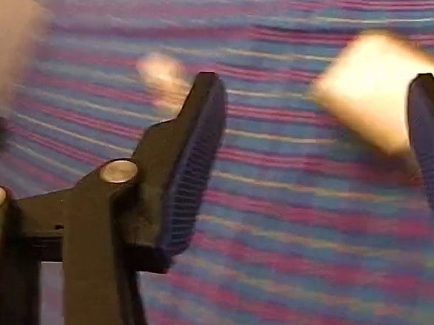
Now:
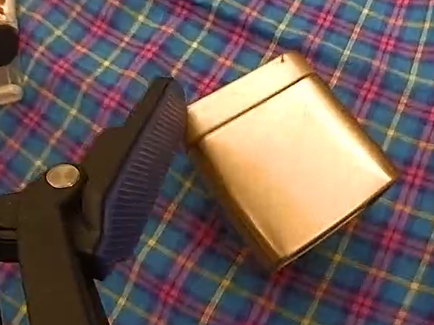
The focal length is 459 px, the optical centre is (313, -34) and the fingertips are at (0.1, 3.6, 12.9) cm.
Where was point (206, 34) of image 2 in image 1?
[326, 48]
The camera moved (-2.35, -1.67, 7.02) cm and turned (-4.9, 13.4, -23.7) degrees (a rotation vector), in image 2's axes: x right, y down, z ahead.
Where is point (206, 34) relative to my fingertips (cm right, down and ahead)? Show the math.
Match in image 1: (326, 48)
Lens distortion: small
Without the rotation = (326, 48) rotated by (4.9, -13.4, 23.7) degrees = (194, -13)
Shift in y = -13 - 34 = -47 px
Pixels from centre = -13 - (-34) = 21 px
Depth = (focal length * move down - pixels from centre * move ahead) / shift = (459 * (-1.67) - 21 * 7.02) / (-47) = (-766.53 - 147.42) / (-47) = -913.95 / (-47) = 19.4 cm
Right of the camera ≈ -4.7 cm
Down from the camera ≈ 3.0 cm
From the fingertips = (right, down, depth) - fingertips = (-4.7, 3.0, 19.4) - (0.1, 3.6, 12.9) = (-4.8, -0.6, 6.5) cm
Between the fingers? no
